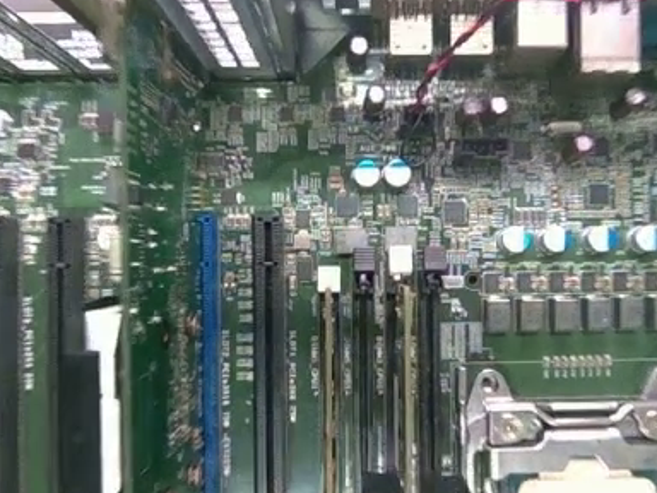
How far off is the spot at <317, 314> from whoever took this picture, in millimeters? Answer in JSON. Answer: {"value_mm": 211}
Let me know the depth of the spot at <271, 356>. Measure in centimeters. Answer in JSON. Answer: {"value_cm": 20.8}
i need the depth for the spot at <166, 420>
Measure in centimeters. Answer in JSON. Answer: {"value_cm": 16.5}
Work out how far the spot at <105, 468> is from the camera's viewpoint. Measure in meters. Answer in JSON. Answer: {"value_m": 0.142}
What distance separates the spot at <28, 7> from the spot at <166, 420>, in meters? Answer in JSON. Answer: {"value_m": 0.101}
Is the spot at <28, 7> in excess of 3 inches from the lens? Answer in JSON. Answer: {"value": true}
